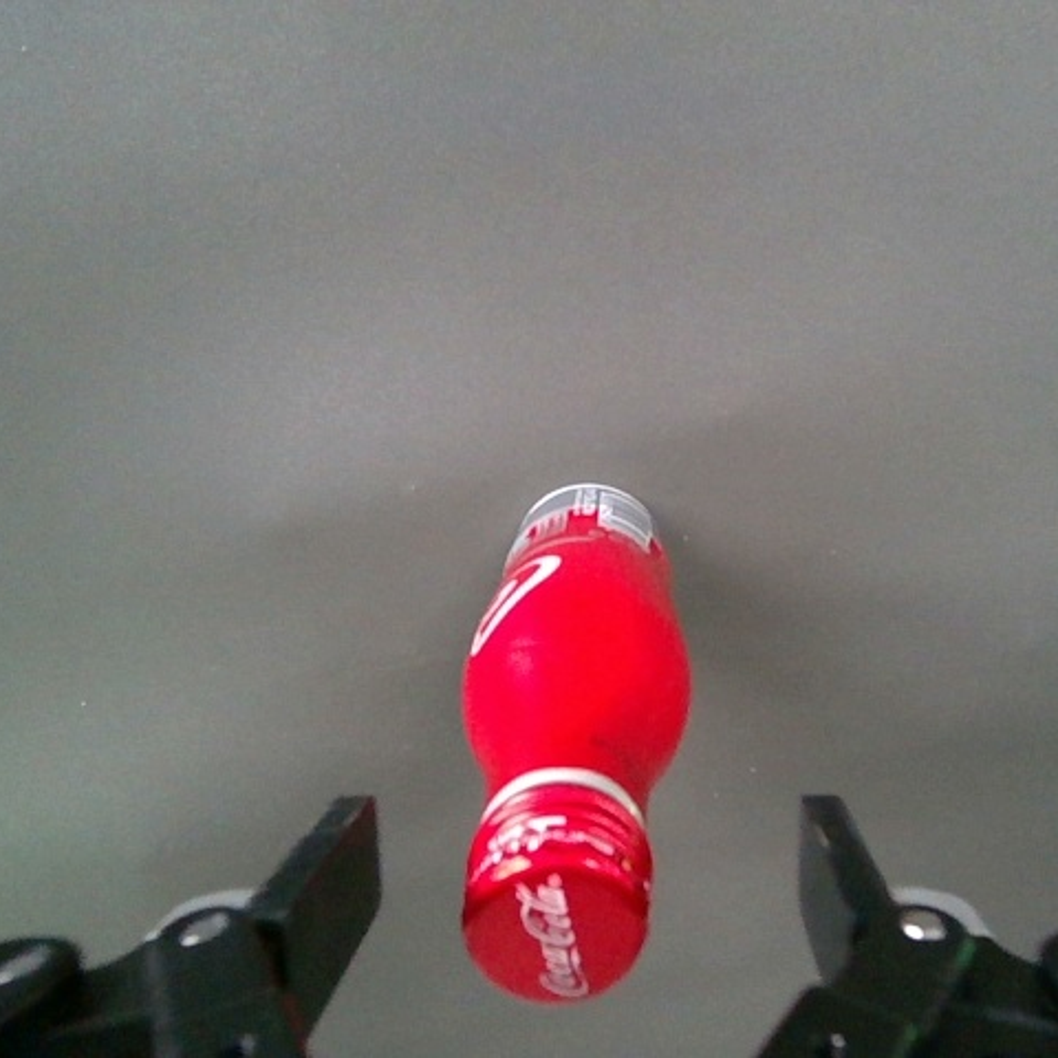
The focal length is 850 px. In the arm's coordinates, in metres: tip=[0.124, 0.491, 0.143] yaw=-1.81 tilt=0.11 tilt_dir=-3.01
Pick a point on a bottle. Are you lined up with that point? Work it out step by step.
Bottle: at (574, 671)
Where the gripper would land: (578, 821)
Gap right in the image ≈ -0.001 m
Gap up in the image ≈ 0.020 m
Image right, in the arm's axes = (cos(yaw), sin(yaw)) = (cos(-1.81), sin(-1.81)) = (-0.237, -0.972)
Image up, in the arm's axes = (-sin(yaw), cos(yaw)) = (0.972, -0.237)
Move = gap right × image right + gap up × image up = -0.001 × (-0.237, -0.972) + 0.020 × (0.972, -0.237) = (0.020, -0.004) m
Target = tip + move = (0.124, 0.491) + (0.020, -0.004) = (0.144, 0.487) m
Length of the move = √(0.020² + (-0.004)²) = 0.02040 m
Lined up (within 0.02 m)? 0.02040 ≥ 0.02, so no
